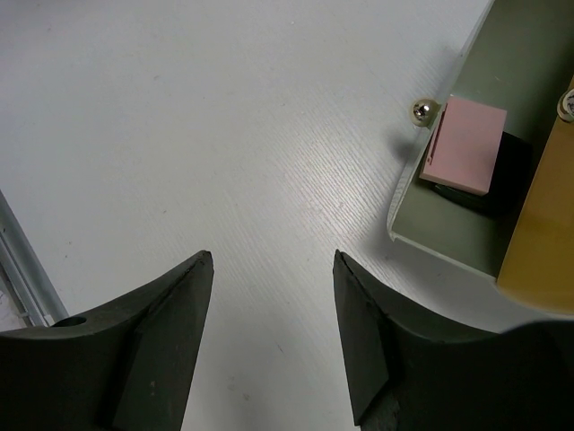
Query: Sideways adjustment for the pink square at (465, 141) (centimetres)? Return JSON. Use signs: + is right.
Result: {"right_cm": 14.7}
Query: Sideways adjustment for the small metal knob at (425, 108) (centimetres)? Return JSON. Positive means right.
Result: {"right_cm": 11.4}
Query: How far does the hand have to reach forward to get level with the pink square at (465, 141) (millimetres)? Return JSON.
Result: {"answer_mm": 143}
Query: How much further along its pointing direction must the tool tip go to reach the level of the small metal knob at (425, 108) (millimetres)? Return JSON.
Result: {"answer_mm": 161}
